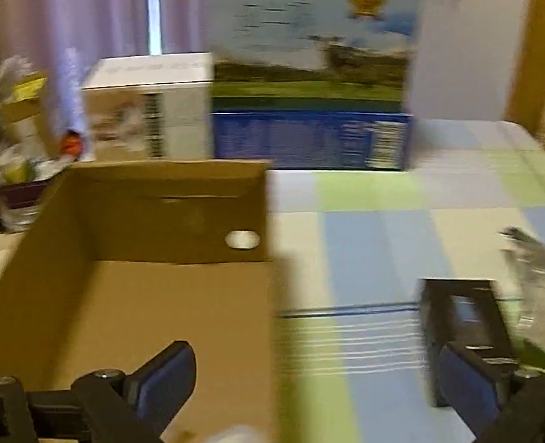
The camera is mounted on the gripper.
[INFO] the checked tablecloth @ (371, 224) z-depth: 595 mm
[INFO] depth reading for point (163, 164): 459 mm
